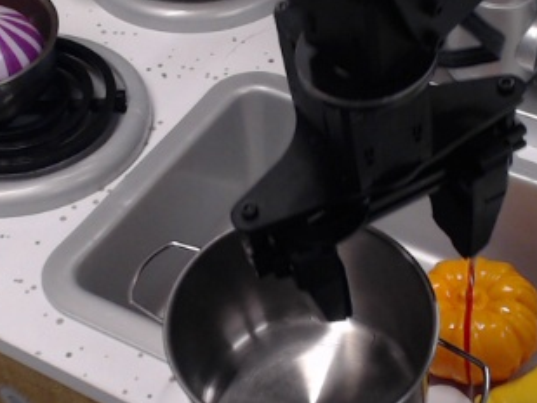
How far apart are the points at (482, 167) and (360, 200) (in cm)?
4.0
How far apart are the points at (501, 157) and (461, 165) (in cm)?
1.3
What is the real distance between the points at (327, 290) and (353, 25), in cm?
10.8
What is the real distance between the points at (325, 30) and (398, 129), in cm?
4.3
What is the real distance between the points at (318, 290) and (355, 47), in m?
0.098
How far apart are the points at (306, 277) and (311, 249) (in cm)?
1.1
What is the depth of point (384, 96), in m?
0.282
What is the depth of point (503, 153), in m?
0.339
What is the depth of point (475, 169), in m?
0.341
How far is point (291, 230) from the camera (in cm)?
33.0
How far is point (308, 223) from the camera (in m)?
0.331
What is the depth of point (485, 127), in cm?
34.2
